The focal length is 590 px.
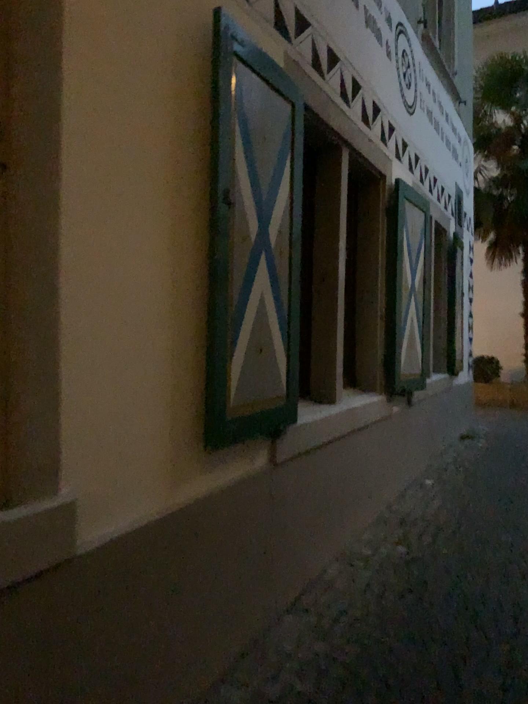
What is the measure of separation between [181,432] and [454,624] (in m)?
1.58

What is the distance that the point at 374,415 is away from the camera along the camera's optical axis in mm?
3836

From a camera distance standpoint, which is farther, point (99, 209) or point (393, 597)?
point (393, 597)

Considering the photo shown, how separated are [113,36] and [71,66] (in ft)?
0.68

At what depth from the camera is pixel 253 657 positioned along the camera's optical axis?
2303mm

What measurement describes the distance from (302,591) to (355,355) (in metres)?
1.84

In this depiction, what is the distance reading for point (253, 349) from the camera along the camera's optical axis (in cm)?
235

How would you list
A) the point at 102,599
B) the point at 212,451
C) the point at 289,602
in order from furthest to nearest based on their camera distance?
the point at 289,602, the point at 212,451, the point at 102,599

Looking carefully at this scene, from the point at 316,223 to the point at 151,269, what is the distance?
183 centimetres

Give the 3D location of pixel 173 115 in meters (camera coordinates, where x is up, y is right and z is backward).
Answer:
(0.75, -0.29, -1.93)

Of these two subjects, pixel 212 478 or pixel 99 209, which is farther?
pixel 212 478

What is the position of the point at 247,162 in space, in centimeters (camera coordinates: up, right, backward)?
(70, -6, -227)

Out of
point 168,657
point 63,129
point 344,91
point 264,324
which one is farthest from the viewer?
point 344,91

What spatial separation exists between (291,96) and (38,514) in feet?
6.62

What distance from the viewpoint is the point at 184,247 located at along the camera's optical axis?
2008mm

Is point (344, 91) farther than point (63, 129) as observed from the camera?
Yes

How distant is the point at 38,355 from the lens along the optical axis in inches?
57.4

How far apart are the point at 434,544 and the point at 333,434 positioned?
3.29 feet

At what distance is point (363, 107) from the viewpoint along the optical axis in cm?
367

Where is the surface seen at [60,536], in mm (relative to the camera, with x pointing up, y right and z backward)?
(-491, -517, -1497)

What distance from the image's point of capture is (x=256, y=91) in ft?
7.50

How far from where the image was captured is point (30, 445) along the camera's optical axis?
1447 mm

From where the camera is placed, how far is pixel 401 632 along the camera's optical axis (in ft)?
8.28
